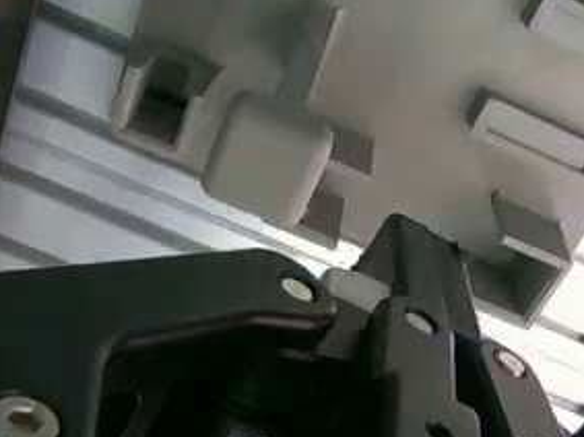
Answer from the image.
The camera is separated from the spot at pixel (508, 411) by 11 centimeters.
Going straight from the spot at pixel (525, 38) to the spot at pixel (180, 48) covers 14 centimeters.
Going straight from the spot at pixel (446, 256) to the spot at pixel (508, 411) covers 5 centimeters.
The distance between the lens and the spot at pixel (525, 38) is 33 centimeters.
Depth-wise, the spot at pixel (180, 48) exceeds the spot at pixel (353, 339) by 23 centimeters.
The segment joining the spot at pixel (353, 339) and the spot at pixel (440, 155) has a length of 25 centimeters.
